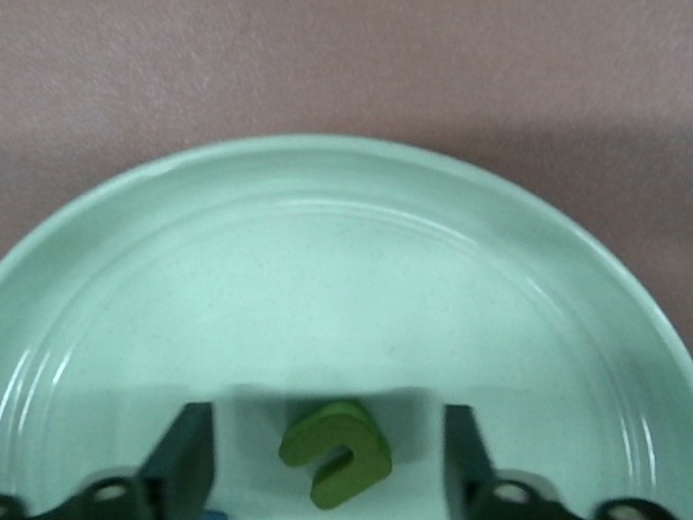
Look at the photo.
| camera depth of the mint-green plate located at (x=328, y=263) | 16.0cm. |
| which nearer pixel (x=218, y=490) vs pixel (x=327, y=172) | Pixel (x=327, y=172). |
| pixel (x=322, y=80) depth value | 15.9cm. |
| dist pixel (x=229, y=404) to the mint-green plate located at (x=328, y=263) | 4.8cm. |
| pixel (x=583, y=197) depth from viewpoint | 16.1cm. |
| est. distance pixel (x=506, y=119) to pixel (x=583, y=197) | 2.9cm. |
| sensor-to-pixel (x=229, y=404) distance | 17.0cm. |
